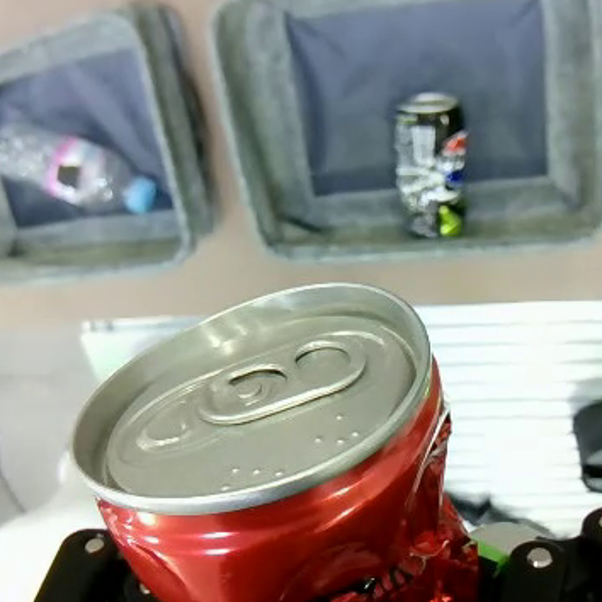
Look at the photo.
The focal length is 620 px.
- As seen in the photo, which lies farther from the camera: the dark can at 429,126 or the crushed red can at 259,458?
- the dark can
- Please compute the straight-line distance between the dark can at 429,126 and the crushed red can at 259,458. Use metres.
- 0.406 metres
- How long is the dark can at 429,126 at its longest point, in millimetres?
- 116 millimetres
